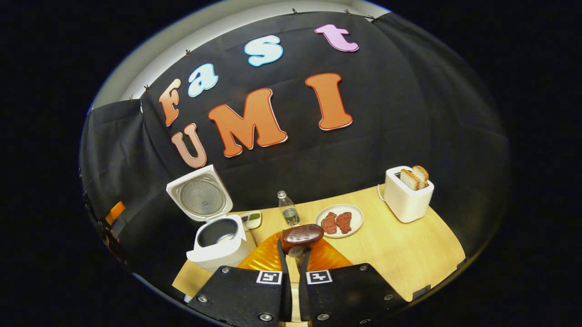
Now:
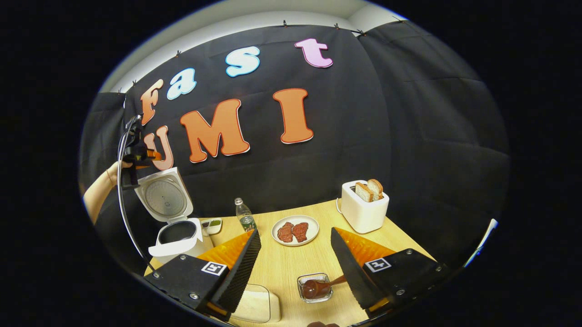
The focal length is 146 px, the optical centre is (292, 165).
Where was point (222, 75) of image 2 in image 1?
[245, 66]
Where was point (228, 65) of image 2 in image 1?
[249, 55]
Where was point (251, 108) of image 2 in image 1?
[283, 96]
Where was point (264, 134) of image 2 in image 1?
[300, 122]
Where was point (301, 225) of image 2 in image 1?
[345, 215]
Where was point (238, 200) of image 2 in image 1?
[281, 193]
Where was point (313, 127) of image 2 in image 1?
[351, 112]
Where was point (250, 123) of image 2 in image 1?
[284, 112]
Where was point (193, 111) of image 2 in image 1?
[220, 105]
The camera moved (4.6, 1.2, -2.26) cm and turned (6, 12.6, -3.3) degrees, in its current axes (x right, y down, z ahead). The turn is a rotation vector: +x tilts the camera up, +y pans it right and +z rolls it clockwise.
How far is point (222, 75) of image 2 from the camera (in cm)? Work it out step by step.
Same point in image 1: (245, 66)
Lens distortion: too large to triangulate
Depth ≈ 52.8 cm
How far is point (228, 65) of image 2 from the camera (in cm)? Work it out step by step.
Same point in image 1: (249, 55)
Lens distortion: too large to triangulate
Depth ≈ 51.1 cm
